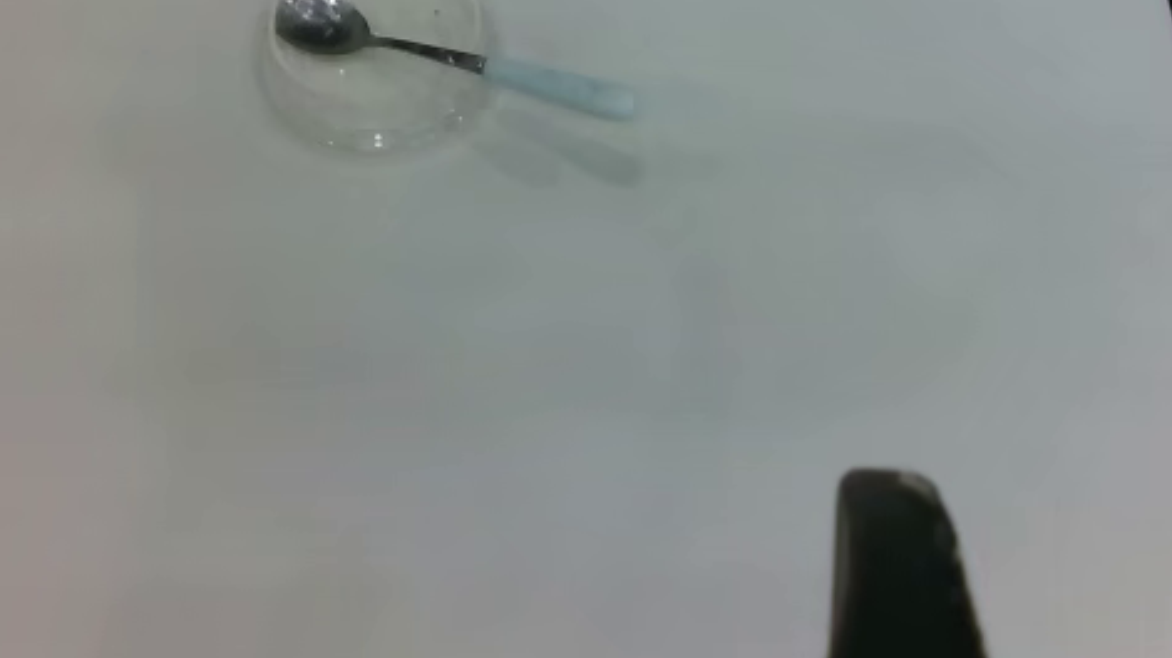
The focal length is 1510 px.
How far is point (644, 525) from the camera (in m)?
0.469
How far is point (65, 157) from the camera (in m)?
0.520
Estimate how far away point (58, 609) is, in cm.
44.6
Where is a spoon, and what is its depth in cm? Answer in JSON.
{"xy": [321, 23], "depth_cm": 55.0}
